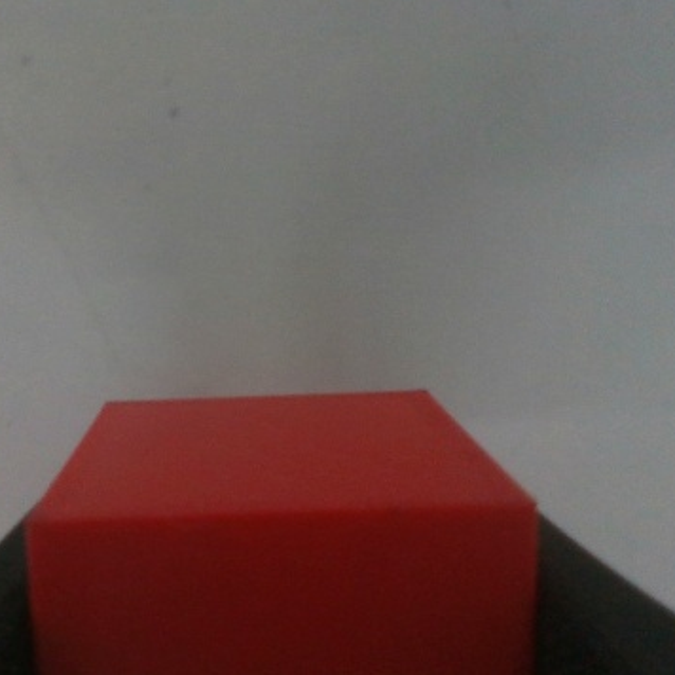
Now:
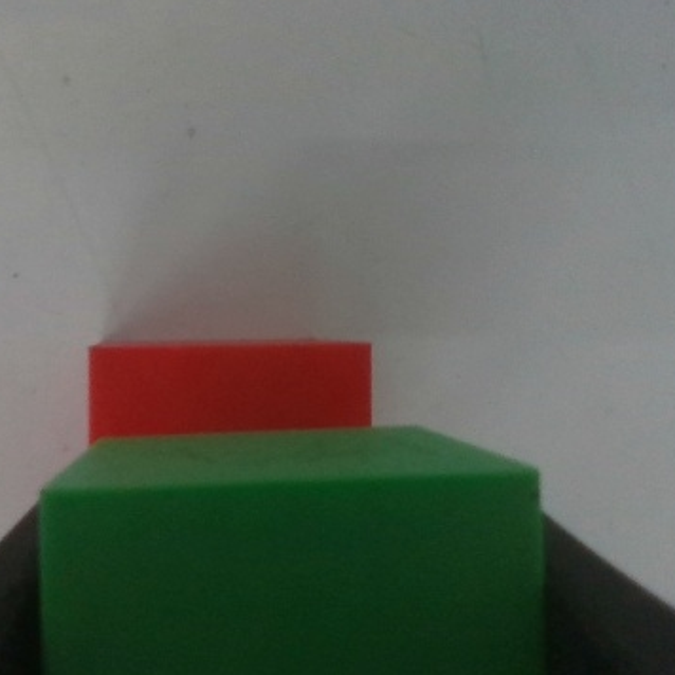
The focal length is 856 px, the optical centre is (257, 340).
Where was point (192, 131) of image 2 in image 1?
[173, 111]
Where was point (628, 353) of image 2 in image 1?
out of view
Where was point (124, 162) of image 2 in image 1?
[96, 151]
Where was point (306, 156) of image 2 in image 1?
[307, 132]
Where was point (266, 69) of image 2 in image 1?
[255, 32]
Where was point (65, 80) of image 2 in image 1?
[22, 60]
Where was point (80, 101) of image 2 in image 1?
[41, 83]
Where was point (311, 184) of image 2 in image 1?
[315, 165]
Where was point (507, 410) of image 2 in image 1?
[550, 410]
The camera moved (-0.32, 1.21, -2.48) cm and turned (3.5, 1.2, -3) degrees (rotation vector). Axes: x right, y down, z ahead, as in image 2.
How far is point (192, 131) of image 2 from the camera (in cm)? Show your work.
Match in image 1: (173, 111)
Lens distortion: small
With the camera's turn undone = (173, 111) rotated by (-3.5, -1.2, 3) degrees = (167, 161)
Disparity in y = 161 - 131 = 30 px
Pixels from centre = 161 - 340 = -179 px
Depth = (focal length * move down - pixels from centre * move ahead) / disparity = (856 * 1.21 - (-179) * (-2.48)) / 30 = (1035.76 - 443.92) / 30 = 591.84 / 30 = 19.7 cm
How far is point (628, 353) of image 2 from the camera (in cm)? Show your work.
Match in image 1: out of view, so can't triangulate
Depth by eye ~ 20.8 cm
